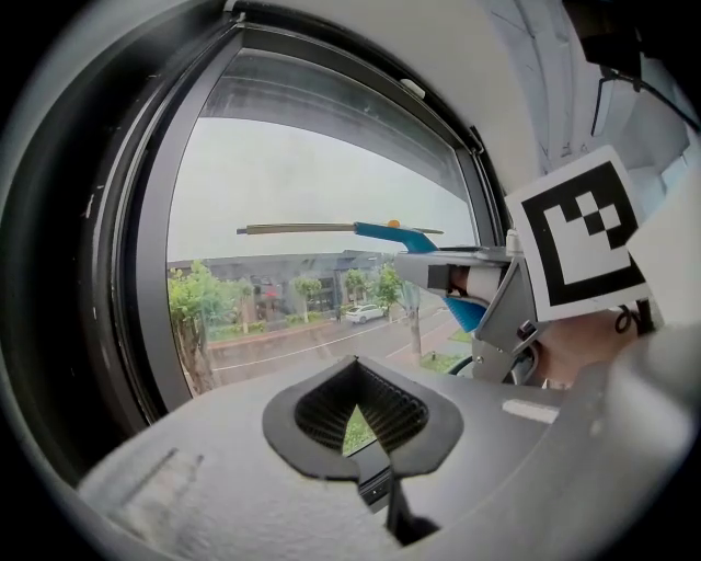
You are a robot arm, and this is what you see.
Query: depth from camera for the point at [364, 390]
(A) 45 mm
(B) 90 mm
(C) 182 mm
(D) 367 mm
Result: B
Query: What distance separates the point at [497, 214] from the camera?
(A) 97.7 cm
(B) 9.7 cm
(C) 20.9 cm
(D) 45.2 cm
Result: D
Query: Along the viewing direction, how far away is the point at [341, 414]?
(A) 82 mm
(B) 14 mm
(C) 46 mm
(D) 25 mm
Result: A
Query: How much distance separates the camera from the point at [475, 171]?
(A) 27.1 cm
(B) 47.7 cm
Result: B
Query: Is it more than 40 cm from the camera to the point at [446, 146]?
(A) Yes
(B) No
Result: A
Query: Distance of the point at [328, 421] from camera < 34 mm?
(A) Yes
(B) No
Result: B
